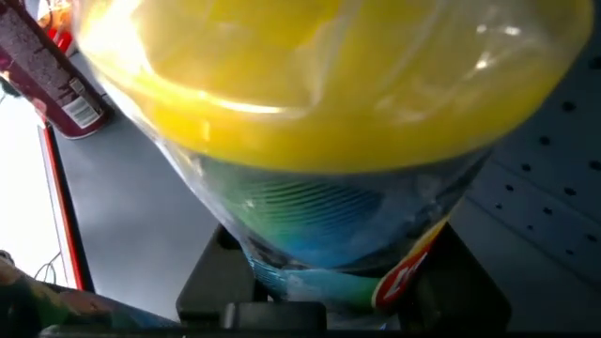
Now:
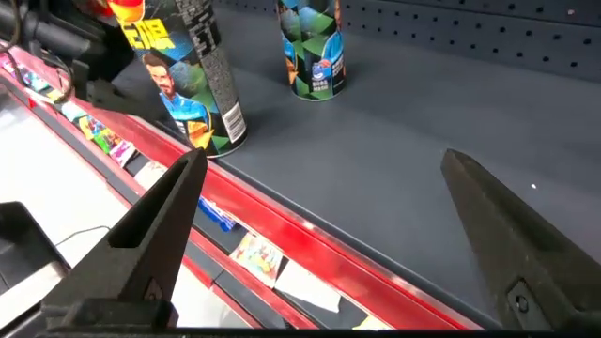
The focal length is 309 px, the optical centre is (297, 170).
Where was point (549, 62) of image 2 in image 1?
out of view
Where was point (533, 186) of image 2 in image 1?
out of view
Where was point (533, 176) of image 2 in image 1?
out of view
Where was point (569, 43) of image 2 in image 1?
out of view
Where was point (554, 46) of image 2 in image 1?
out of view
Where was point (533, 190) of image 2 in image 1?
out of view
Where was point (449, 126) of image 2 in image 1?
out of view
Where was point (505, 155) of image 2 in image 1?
out of view
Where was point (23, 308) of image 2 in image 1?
out of view
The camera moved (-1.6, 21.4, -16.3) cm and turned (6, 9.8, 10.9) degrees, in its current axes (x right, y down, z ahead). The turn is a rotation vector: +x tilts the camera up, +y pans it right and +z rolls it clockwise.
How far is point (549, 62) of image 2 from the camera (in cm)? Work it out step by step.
In image 1: out of view, so can't triangulate
Estimated depth: about 32.6 cm
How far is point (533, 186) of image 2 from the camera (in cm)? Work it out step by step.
In image 1: out of view, so can't triangulate
Estimated depth: about 23.8 cm
